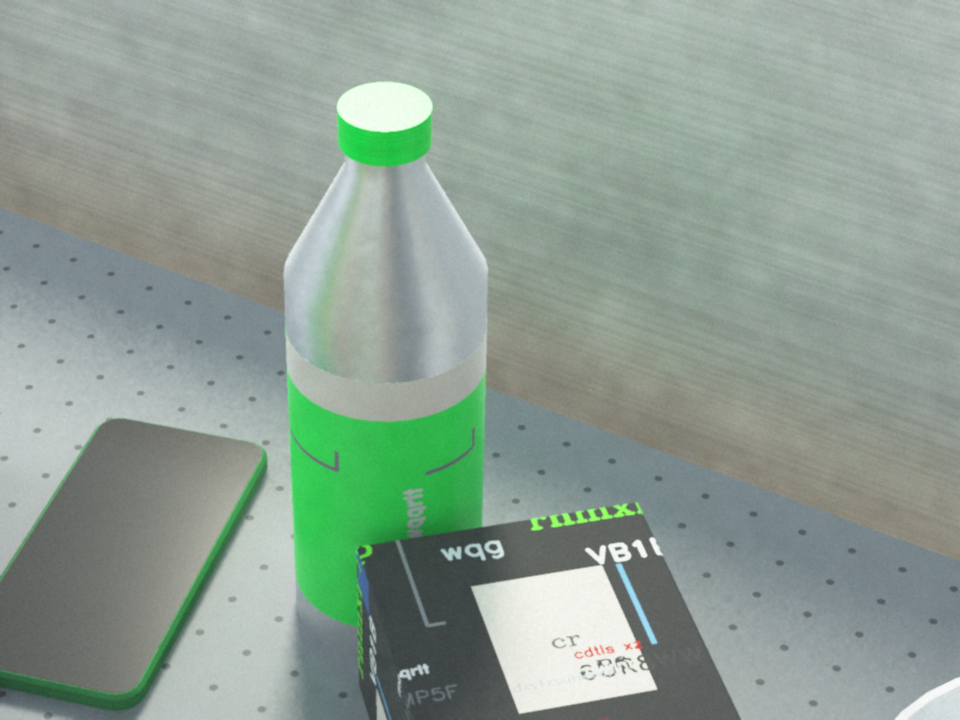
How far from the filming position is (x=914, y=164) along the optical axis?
3.011ft

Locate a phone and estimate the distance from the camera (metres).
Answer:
(121, 560), 0.898 metres

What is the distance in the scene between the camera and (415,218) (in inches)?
30.65

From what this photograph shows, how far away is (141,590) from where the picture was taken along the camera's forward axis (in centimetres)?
88.5

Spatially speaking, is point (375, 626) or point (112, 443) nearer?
point (375, 626)

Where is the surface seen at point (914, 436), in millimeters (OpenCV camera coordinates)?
(176, 31, 986)

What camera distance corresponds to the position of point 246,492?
3.058 ft

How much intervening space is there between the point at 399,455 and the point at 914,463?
27.3cm

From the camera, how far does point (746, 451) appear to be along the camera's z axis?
103.8 centimetres

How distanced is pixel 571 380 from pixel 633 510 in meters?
0.24

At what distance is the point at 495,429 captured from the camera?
3.206 ft

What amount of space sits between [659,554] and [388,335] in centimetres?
12.1

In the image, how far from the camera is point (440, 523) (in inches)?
33.02

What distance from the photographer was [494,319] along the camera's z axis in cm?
107.3

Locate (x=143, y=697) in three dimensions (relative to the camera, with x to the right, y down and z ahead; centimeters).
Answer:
(-11.8, 11.8, 85.1)

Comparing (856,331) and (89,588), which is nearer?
(89,588)

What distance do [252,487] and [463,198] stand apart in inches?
7.08

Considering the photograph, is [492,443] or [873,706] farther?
[492,443]
